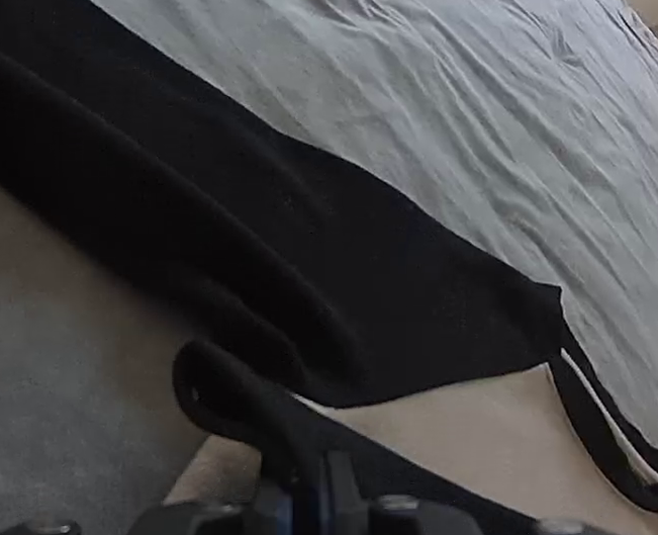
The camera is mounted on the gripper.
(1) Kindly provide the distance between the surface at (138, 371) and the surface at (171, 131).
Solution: 9.6cm
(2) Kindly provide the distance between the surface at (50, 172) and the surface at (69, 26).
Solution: 7.4cm
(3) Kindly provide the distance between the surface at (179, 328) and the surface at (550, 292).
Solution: 22.5cm
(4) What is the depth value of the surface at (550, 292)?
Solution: 38.5cm
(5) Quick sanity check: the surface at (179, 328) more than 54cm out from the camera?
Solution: no
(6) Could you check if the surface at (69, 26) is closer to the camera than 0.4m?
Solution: yes
